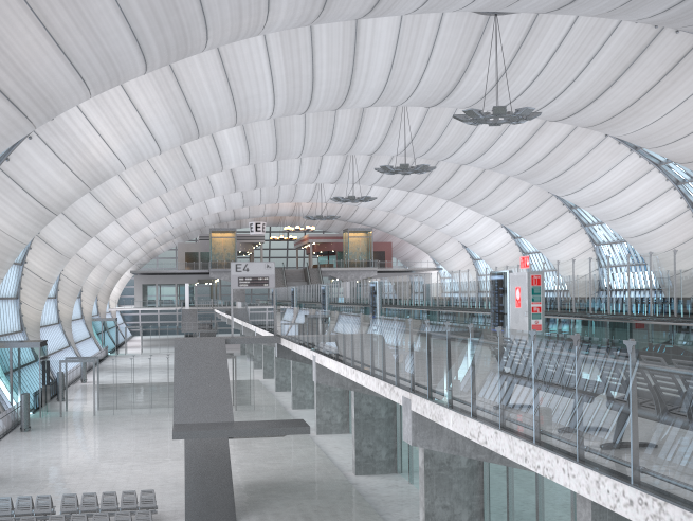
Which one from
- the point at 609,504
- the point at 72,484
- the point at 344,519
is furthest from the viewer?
the point at 72,484

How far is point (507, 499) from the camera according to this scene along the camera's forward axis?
2206cm

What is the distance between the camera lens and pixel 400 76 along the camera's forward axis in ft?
156

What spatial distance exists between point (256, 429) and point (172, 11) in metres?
12.6

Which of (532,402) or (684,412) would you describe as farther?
(532,402)

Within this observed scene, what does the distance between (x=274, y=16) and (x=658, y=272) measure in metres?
17.2

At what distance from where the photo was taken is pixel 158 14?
27.8 m

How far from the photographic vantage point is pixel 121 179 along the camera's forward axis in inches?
2445

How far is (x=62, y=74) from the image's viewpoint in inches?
1112

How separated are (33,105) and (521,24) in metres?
24.6

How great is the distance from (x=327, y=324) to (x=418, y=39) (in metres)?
26.6

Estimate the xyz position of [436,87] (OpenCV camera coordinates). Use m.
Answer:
(4.70, -9.02, 49.15)

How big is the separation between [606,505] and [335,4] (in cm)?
2661

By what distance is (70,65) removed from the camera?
28.0 meters

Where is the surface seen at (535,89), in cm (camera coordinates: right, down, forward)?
(997, -898, 4949)

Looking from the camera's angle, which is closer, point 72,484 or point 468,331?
point 468,331

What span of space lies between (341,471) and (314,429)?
1101 cm

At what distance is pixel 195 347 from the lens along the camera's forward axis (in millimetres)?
30599

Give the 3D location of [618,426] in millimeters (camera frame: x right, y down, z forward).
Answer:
(2032, 1238, 6956)

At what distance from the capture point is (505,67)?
42710mm

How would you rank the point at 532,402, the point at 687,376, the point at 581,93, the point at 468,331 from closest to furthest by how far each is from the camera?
the point at 687,376 < the point at 532,402 < the point at 468,331 < the point at 581,93

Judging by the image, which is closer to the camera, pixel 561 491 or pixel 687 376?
pixel 687 376

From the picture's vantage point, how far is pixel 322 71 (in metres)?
45.8
